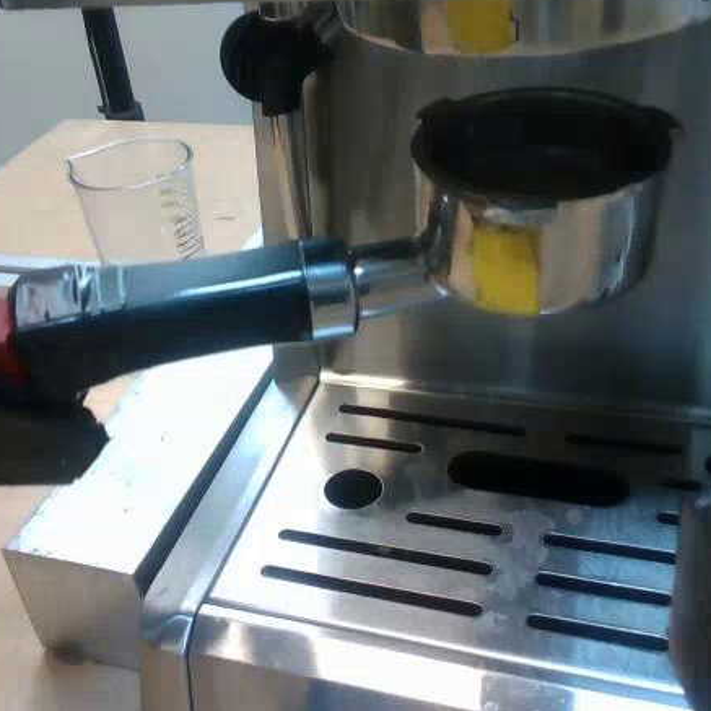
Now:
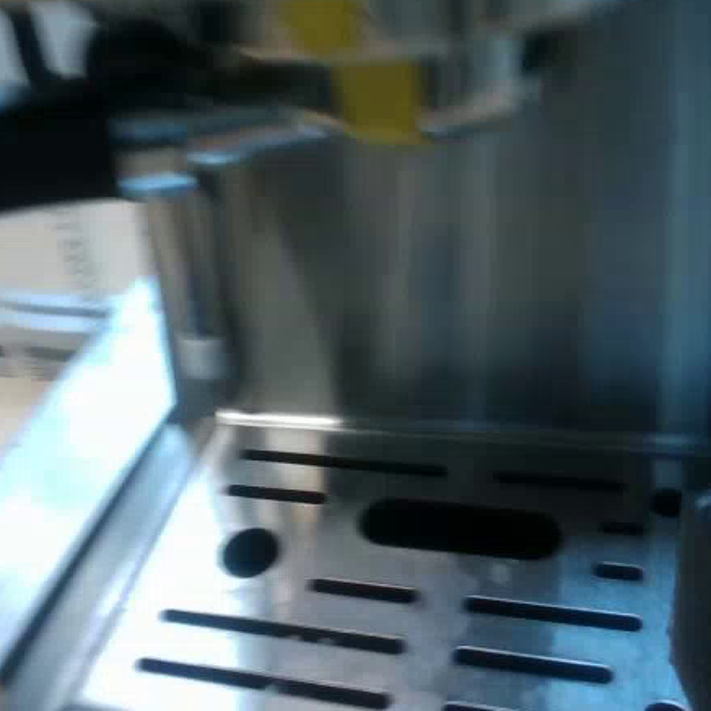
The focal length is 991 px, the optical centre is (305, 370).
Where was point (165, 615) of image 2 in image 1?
[284, 534]
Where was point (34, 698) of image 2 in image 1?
[176, 595]
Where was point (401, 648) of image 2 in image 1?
[488, 570]
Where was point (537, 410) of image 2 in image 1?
[610, 383]
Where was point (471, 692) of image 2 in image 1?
[551, 607]
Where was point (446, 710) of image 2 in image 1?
[530, 619]
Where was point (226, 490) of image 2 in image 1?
[331, 438]
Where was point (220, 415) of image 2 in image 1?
[322, 375]
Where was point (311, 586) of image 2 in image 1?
[409, 518]
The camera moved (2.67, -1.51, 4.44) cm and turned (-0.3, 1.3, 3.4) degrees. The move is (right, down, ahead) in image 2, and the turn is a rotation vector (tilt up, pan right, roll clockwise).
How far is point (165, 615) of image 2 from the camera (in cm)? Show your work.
In image 1: (284, 534)
Lens distortion: small
Corrected for the turn = (284, 534) rotated by (0.3, -1.3, -3.4) degrees = (271, 530)
Shift in x = 271 - 165 = 106 px
Pixels from centre = 271 - 305 = -34 px
Depth = (focal length × move right - pixels from centre × move ahead) / shift = (991 × 2.67 - (-34) × 4.44) / 106 = (2645.97 - (-150.96)) / 106 = 2796.93 / 106 = 26.4 cm
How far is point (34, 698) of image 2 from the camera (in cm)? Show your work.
In image 1: (176, 595)
Lens distortion: small
Corrected for the turn = (176, 595) rotated by (0.3, -1.3, -3.4) degrees = (167, 598)
Shift in x = 167 - 34 = 133 px
Pixels from centre = 167 - 305 = -138 px
Depth = (focal length × move right - pixels from centre × move ahead) / shift = (991 × 2.67 - (-138) × 4.44) / 133 = (2645.97 - (-612.72)) / 133 = 3258.69 / 133 = 24.5 cm
